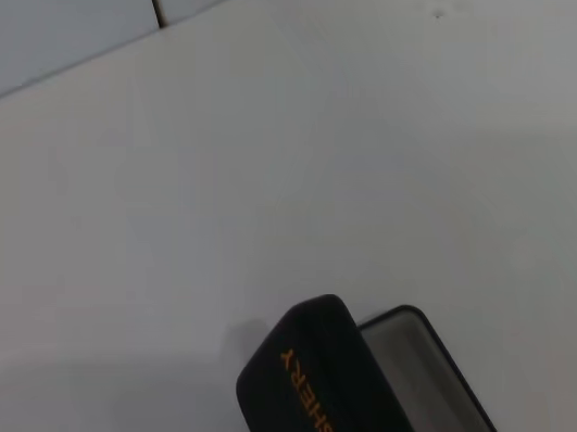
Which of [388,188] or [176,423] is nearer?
[176,423]

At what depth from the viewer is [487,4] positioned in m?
0.363

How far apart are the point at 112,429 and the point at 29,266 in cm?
8.5

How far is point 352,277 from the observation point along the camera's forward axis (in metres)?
0.292

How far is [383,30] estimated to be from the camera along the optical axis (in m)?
0.357

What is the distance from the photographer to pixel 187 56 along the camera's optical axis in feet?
1.157

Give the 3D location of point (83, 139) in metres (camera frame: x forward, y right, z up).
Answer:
(0.330, -0.103, 0.039)

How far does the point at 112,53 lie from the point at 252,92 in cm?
8.2

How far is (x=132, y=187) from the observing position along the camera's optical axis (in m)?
0.316

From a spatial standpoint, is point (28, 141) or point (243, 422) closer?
point (243, 422)

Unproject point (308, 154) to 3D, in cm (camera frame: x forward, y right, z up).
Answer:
(32.2, 1.0, 3.0)

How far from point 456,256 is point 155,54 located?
0.617ft

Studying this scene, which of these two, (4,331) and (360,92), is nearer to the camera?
(4,331)

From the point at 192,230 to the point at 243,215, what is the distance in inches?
0.97

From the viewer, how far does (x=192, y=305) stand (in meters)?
0.288

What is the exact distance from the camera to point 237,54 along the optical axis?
0.352 metres

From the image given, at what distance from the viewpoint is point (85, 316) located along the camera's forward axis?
0.287 meters

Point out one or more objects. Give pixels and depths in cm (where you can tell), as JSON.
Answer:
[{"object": "case lid", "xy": [314, 392]}, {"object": "tray", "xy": [428, 371], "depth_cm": 27.2}]
